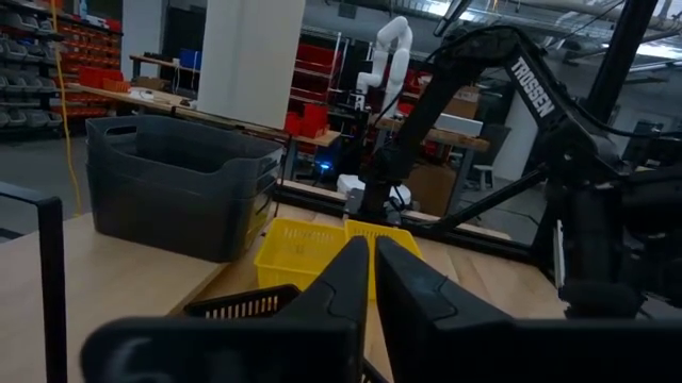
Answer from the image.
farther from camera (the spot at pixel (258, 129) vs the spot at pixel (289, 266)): spot at pixel (258, 129)
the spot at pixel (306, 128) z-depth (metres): 2.277
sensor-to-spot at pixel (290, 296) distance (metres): 0.366
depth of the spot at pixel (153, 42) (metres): 4.029
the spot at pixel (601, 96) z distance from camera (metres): 0.629
